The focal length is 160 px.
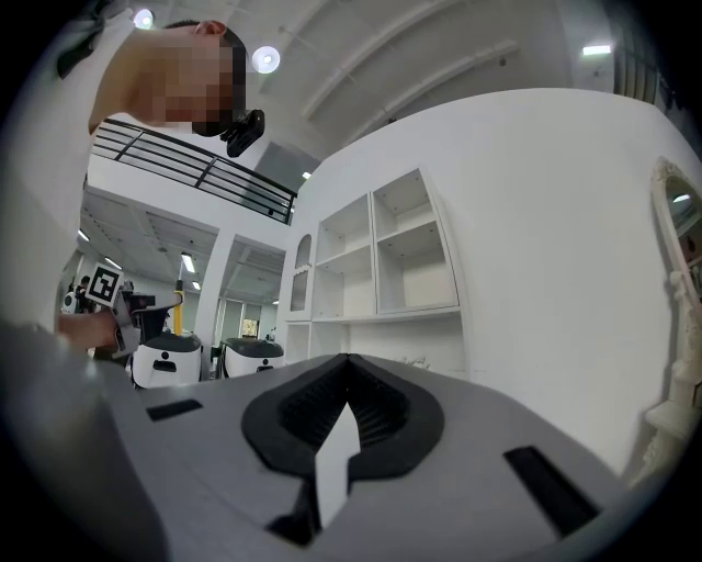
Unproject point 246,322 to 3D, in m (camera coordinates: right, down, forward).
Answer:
(-4.130, 1.834, 5.738)

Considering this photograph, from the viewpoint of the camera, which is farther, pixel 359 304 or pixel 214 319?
pixel 214 319

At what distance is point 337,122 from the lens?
11.017ft

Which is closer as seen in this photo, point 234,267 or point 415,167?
point 415,167

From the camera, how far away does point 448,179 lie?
2.491 ft

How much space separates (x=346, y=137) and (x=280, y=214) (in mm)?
3186

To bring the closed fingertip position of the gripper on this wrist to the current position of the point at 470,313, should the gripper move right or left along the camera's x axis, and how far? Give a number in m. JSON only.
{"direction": "right", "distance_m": 0.491}

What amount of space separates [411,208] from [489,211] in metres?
0.409

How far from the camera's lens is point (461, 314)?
41.1 centimetres

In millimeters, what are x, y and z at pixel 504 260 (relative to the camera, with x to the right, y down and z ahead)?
(599, -58, 513)

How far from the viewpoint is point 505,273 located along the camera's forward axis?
0.503 m

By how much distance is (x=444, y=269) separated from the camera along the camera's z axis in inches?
26.95

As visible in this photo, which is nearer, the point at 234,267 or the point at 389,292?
the point at 389,292

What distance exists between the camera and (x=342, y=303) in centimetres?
104.0

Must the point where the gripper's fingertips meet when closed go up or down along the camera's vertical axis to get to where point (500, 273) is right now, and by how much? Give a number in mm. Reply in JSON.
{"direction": "up", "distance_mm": 59}

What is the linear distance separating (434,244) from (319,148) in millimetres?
4203

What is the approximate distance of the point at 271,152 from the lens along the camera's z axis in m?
2.999

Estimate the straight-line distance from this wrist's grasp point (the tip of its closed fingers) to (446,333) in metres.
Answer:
0.704

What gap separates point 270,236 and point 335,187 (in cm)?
117.3

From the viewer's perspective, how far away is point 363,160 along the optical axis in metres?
1.415

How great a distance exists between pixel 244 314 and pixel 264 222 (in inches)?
203.61

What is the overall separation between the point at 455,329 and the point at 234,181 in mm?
3231

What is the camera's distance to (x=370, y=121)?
3.303 metres

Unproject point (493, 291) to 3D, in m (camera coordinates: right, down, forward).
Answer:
(0.551, 0.062, 0.528)

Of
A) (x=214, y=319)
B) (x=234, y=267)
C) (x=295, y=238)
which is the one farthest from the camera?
(x=234, y=267)

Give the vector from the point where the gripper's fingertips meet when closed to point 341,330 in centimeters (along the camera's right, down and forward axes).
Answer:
(-5.3, 28.6, 87.5)

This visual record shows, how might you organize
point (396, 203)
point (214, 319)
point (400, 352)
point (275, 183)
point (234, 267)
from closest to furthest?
point (400, 352)
point (396, 203)
point (214, 319)
point (275, 183)
point (234, 267)
